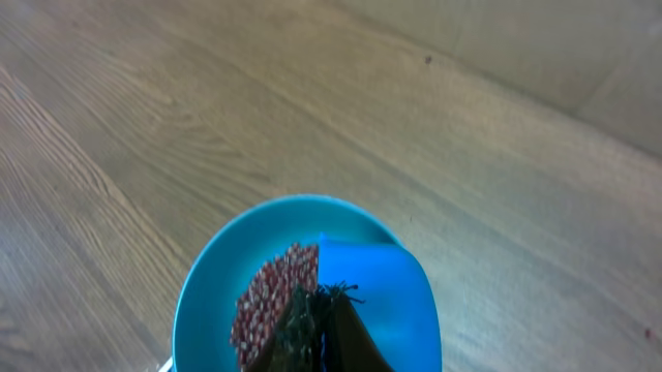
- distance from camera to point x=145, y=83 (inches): 17.9
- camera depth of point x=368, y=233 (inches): 9.8
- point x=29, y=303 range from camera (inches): 13.7
